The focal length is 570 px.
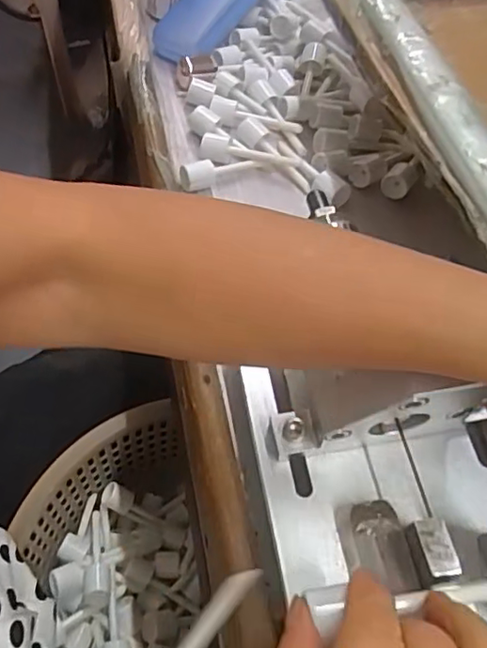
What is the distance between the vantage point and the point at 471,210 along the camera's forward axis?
295 millimetres

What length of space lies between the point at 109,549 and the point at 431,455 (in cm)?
30.6

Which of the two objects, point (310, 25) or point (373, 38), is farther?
point (310, 25)

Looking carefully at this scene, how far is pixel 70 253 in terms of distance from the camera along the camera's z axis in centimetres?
19.5

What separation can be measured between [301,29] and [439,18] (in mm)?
132

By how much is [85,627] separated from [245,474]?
0.773 ft

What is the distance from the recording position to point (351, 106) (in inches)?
18.36

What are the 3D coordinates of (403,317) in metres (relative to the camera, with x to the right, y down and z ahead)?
(0.053, -0.003, 0.202)

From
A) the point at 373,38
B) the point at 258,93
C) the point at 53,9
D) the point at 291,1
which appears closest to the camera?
the point at 373,38

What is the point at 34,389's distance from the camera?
483mm

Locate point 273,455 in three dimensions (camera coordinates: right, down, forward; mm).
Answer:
(13, 65, 306)

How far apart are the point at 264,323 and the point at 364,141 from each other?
30.1cm

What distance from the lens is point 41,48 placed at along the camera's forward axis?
1633 mm

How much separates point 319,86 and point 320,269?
355 mm

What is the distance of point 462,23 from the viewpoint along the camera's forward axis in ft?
1.305

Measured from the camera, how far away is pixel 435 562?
9.95 inches

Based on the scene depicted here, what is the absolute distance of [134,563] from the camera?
498mm

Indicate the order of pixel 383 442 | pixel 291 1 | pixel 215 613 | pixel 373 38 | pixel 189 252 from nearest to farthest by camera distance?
pixel 189 252
pixel 215 613
pixel 383 442
pixel 373 38
pixel 291 1

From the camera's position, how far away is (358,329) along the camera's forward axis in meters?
0.207

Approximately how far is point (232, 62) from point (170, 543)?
1.399ft

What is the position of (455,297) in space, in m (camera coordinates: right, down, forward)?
(0.070, -0.010, 0.202)

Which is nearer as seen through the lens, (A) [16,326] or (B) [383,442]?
(A) [16,326]

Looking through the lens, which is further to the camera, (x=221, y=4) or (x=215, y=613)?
(x=221, y=4)
